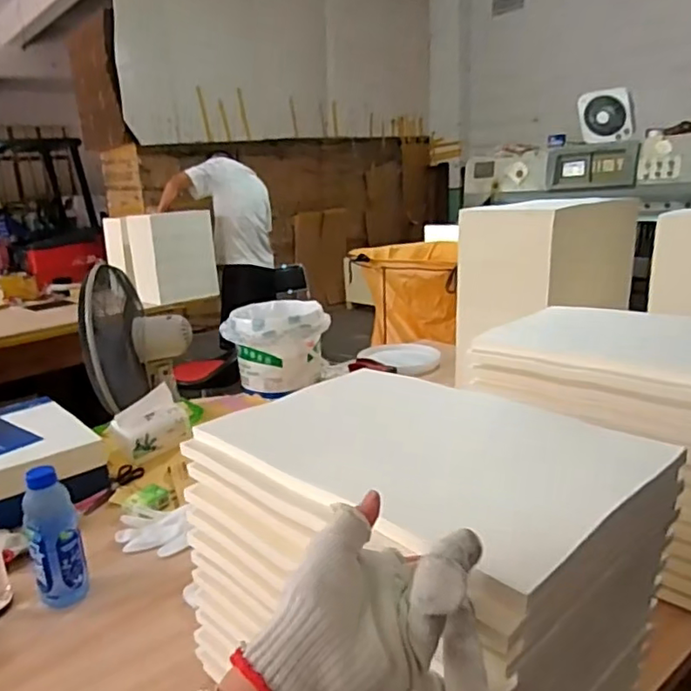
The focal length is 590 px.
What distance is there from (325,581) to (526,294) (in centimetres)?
120.9

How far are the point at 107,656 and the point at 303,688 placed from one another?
552 mm

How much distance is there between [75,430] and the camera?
3.659ft

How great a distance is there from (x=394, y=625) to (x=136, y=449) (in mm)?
960

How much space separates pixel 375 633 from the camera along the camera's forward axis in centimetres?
29.8

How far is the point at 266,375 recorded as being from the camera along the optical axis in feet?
4.813

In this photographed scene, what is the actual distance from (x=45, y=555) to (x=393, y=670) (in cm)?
64.9

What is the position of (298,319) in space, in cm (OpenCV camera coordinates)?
(-12.0, -6.2, 144.9)

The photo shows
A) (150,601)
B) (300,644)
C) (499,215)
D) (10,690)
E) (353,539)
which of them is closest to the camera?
(300,644)

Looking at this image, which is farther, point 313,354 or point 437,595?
point 313,354

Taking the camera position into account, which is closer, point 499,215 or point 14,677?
point 14,677

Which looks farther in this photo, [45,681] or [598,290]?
[598,290]

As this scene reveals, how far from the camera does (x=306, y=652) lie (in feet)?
0.913

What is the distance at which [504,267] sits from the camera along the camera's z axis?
143.9cm

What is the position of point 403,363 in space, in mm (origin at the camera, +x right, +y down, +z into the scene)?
(156, 54, 1671)

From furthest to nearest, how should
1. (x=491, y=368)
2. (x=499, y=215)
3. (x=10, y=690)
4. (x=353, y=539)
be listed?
(x=499, y=215) → (x=491, y=368) → (x=10, y=690) → (x=353, y=539)

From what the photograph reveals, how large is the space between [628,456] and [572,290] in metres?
0.933

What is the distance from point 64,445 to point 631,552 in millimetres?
937

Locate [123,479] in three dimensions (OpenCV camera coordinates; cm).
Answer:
(-43.9, 26.5, 111.7)

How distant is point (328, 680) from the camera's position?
0.276 m

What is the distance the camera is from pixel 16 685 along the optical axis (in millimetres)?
651

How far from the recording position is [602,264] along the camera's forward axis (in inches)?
57.98

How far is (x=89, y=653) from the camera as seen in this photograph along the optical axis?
701 mm
